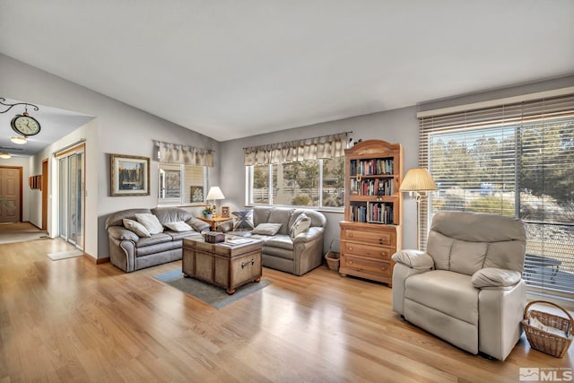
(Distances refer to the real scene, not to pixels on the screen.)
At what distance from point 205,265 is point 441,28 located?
3.57 m

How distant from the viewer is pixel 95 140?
4.36 meters

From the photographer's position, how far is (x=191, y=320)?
2.46 m

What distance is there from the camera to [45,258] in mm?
4566

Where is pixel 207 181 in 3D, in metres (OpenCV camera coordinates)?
(-1.99, -0.25, 6.26)

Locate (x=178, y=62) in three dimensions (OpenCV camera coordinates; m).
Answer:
(-1.36, -1.62, 3.14)

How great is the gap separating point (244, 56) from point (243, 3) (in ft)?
2.47

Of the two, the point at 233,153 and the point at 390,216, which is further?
the point at 233,153

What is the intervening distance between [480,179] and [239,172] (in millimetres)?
4553

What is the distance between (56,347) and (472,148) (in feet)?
15.9

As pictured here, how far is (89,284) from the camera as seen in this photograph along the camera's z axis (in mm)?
3361

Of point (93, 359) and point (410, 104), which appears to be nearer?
point (93, 359)

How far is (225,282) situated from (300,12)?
295cm

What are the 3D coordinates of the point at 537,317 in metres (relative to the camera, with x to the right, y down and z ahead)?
(2.29, 1.15, 2.28)

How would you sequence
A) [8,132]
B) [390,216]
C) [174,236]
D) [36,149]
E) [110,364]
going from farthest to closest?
[36,149], [8,132], [174,236], [390,216], [110,364]

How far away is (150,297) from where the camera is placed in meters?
2.97

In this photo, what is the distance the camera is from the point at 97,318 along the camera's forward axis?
2.49 meters

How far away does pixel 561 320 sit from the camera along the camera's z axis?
2170mm

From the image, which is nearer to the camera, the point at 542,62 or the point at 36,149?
the point at 542,62

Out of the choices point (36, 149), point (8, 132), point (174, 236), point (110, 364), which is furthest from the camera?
point (36, 149)

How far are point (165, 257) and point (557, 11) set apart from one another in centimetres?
540

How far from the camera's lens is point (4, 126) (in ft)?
16.1

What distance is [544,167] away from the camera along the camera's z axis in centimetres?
281
